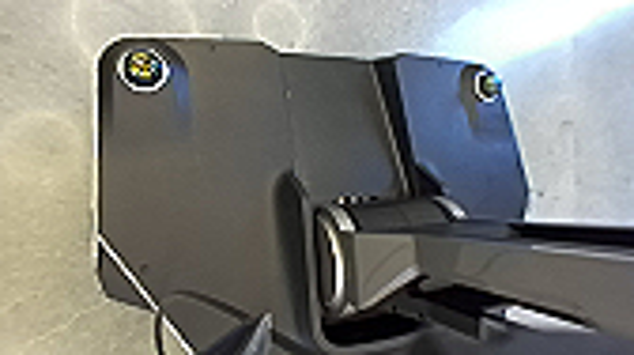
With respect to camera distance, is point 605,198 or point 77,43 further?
point 605,198

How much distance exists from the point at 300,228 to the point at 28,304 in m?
0.553

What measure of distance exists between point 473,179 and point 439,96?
0.481 ft

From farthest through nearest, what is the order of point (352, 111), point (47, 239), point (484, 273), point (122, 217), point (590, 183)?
point (590, 183), point (47, 239), point (352, 111), point (122, 217), point (484, 273)

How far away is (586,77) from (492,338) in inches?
50.08

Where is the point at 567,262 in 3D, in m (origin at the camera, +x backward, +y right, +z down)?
(-0.192, 0.141, 0.048)

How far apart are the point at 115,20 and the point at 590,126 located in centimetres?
142.5

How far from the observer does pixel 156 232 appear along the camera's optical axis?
0.387 m

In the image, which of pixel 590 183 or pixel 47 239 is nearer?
pixel 47 239

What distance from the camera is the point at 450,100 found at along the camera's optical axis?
1.874ft

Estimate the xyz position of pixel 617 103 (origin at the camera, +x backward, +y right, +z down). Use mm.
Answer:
(-1211, 1063, -262)

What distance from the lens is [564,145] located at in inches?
44.34

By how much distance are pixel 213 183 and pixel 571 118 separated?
123.0cm

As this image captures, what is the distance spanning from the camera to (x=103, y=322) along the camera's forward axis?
0.642 m

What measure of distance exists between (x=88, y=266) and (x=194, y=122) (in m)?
0.417

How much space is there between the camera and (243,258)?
403mm

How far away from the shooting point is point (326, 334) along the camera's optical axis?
0.404 meters

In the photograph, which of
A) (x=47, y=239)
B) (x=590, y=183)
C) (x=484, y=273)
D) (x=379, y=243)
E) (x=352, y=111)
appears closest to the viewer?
(x=484, y=273)

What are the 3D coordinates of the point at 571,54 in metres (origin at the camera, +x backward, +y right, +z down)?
(-1.148, 0.856, -0.413)

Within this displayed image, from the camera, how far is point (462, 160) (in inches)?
21.74

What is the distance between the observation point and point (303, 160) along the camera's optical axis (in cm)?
48.7

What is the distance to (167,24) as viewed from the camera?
0.717m

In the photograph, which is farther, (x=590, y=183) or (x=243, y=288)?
(x=590, y=183)
